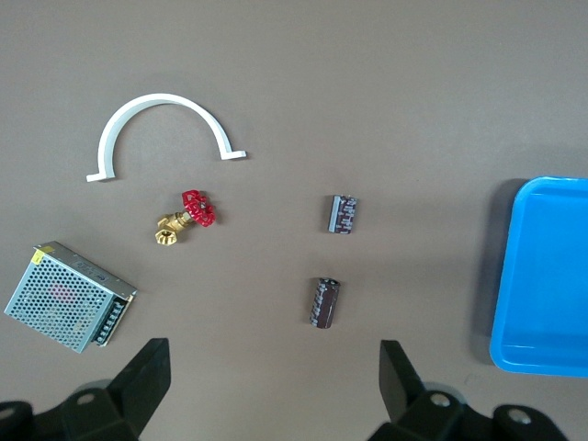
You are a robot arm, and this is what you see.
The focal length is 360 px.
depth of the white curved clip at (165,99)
Looks like 43.4cm.
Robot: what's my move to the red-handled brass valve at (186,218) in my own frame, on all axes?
12.9cm to the left, 4.5cm up and 28.5cm forward to get there.
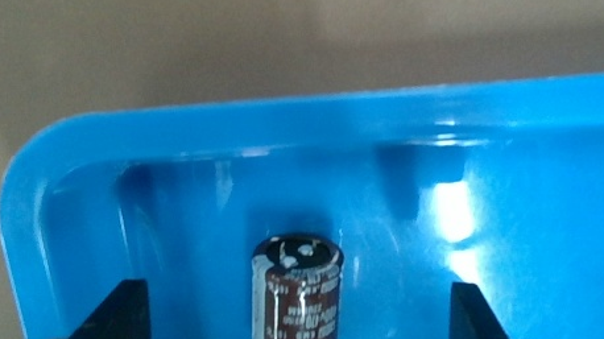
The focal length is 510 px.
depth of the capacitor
Looks like 16.0cm.
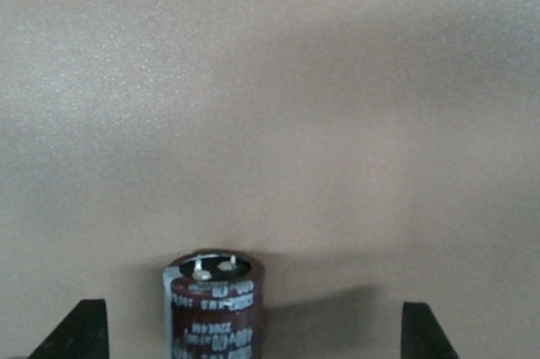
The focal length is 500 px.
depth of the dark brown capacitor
Looks like 13.9cm.
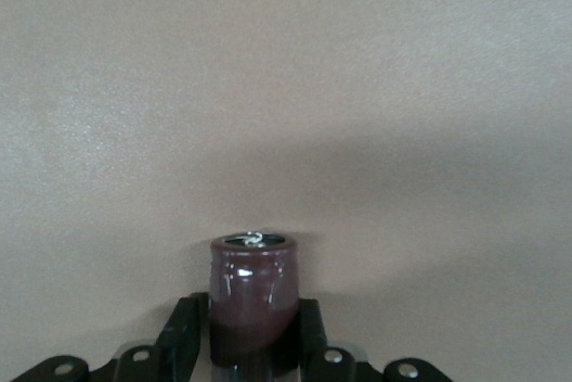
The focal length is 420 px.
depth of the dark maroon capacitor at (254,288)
Looks like 13.7cm.
